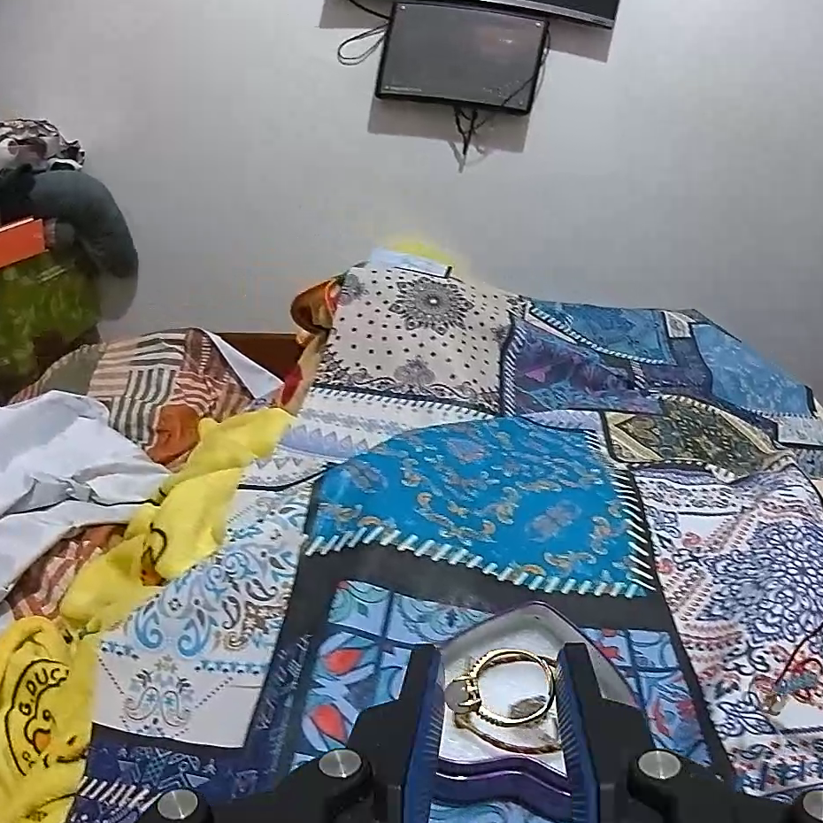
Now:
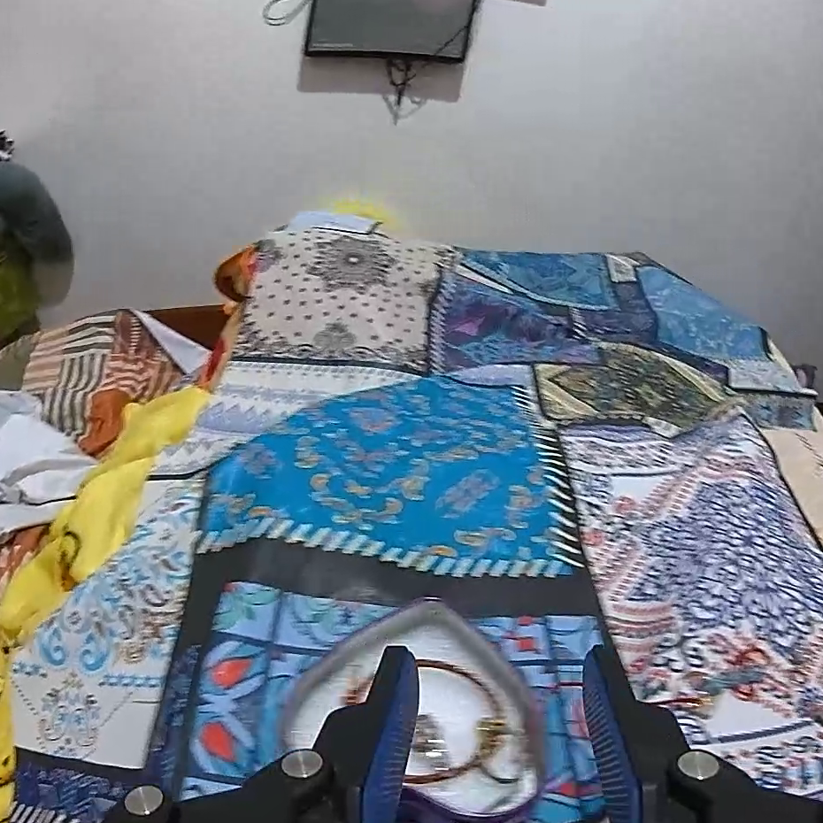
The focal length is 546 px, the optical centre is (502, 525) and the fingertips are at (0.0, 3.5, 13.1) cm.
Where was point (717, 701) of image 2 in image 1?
[781, 700]
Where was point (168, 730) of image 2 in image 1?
[276, 710]
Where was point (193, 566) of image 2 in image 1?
[299, 566]
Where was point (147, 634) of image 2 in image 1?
[250, 625]
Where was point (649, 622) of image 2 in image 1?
[718, 637]
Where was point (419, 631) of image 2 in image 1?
[521, 633]
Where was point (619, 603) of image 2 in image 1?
[690, 622]
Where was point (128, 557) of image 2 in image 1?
[236, 552]
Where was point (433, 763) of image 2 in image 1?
[540, 737]
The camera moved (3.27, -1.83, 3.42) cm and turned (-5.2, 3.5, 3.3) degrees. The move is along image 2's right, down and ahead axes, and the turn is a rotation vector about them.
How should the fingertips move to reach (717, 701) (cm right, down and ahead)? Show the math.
Match in image 1: (781, 700)
Lens distortion: too large to triangulate
Estimated depth ≈ 20.8 cm
Right of the camera ≈ 9.0 cm
Down from the camera ≈ 7.4 cm
From the fingertips = (right, down, depth) - fingertips = (9.0, 7.4, 20.8) - (0.0, 3.5, 13.1) = (9.0, 3.9, 7.7) cm
Between the fingers? no
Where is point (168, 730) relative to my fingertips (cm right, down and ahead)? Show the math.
Match in image 1: (276, 710)
Lens distortion: too large to triangulate
Estimated depth ≈ 19.4 cm
Right of the camera ≈ -14.7 cm
Down from the camera ≈ 9.0 cm
From the fingertips = (right, down, depth) - fingertips = (-14.7, 9.0, 19.4) - (0.0, 3.5, 13.1) = (-14.7, 5.5, 6.3) cm
Between the fingers? no
